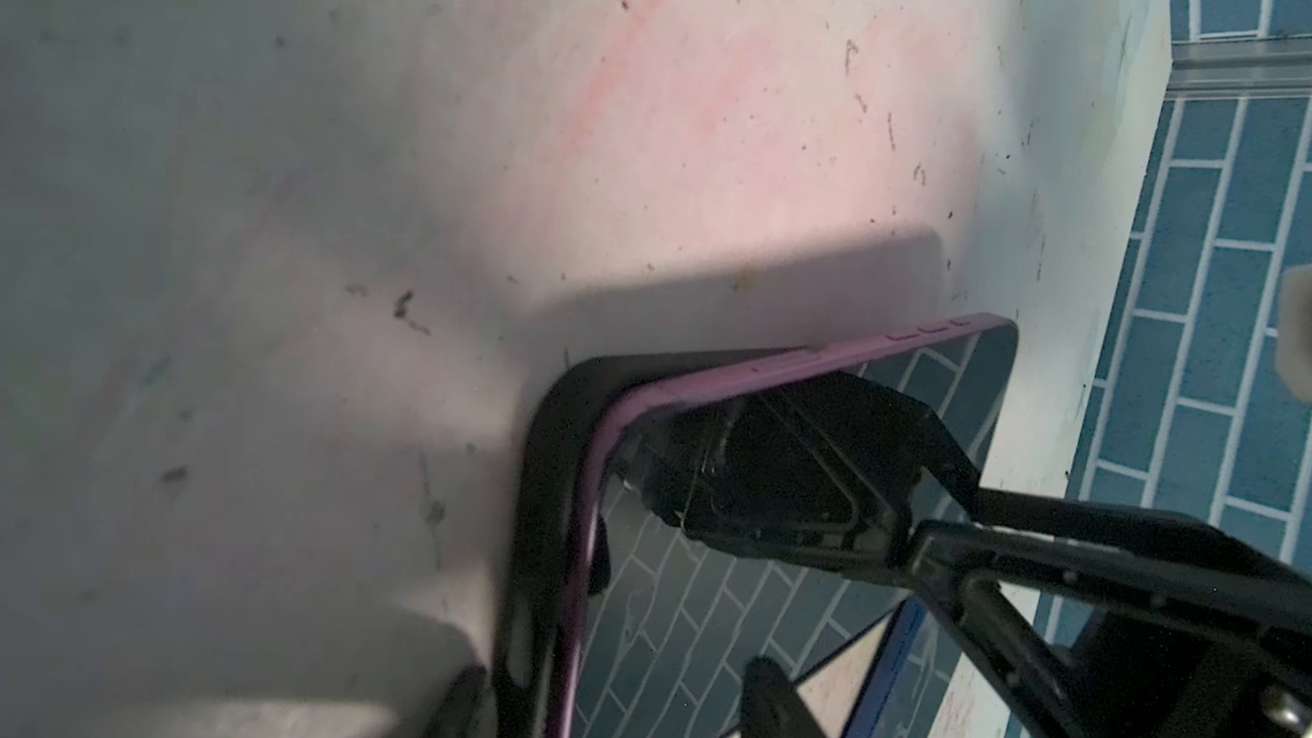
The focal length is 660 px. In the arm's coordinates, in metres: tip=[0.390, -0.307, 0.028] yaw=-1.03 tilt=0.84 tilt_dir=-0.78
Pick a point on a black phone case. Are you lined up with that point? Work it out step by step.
Black phone case: at (539, 502)
Going straight down, the gripper lands at: (598, 685)
Gap right in the image ≈ -0.002 m
Gap up in the image ≈ 0.024 m
Image right, in the arm's axes = (cos(yaw), sin(yaw)) = (cos(-1.03), sin(-1.03)) = (0.515, -0.857)
Image up, in the arm's axes = (-sin(yaw), cos(yaw)) = (0.857, 0.515)
Move = gap right × image right + gap up × image up = -0.002 × (0.515, -0.857) + 0.024 × (0.857, 0.515) = (0.020, 0.014) m
Target = tip + move = (0.390, -0.307) + (0.020, 0.014) = (0.410, -0.293) m
Distance to move = √(0.020² + 0.014²) = 0.024 m
Lined up (within 0.02 m)? 0.024 ≥ 0.02, so no
